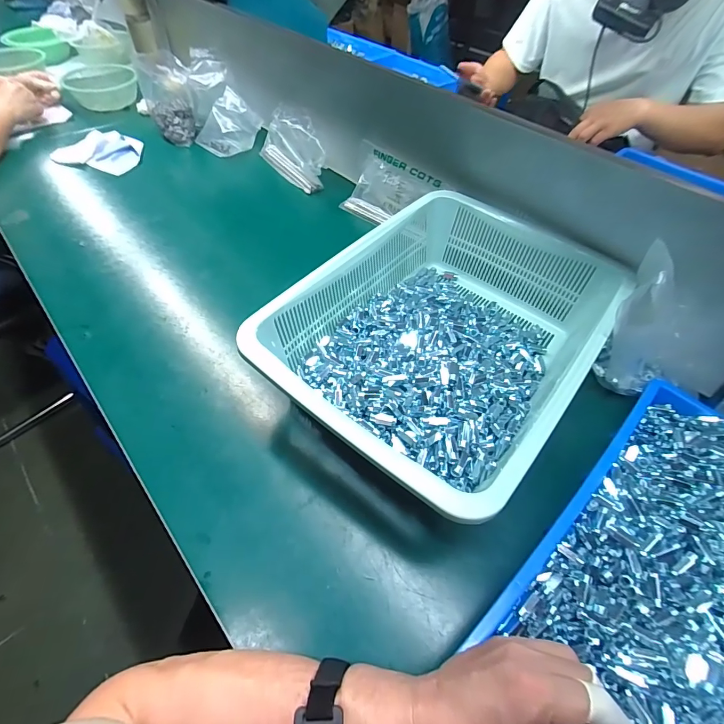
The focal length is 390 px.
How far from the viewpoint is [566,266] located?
565 millimetres

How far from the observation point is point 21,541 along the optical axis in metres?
1.072

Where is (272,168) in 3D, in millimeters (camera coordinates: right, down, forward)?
(-202, -435, 882)

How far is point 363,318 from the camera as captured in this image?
1.798ft

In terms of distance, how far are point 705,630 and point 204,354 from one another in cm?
61.9

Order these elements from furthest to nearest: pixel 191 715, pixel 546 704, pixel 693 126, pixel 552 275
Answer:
pixel 693 126 > pixel 552 275 > pixel 191 715 > pixel 546 704

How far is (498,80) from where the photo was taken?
109.0 centimetres

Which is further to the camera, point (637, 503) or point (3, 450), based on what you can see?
point (3, 450)

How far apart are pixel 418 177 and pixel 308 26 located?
0.752 m

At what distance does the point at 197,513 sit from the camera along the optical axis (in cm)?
42.3

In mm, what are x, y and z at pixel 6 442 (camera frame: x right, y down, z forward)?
(-1127, 254, 1241)

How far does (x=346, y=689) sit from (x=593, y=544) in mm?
266

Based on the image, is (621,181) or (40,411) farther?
(40,411)

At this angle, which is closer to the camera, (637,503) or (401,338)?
(637,503)

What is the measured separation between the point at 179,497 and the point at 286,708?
0.766 feet

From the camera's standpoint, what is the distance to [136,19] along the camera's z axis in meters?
1.104

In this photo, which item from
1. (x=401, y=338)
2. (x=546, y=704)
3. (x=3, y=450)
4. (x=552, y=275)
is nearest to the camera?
(x=546, y=704)

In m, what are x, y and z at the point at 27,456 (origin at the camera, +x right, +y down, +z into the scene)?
(-1.041, 0.293, 1.219)

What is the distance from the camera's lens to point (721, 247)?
468 millimetres

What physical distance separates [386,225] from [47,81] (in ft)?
3.693

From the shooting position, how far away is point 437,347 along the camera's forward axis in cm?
50.2

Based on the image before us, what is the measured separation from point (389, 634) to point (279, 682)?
0.113 meters

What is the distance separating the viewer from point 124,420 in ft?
1.594
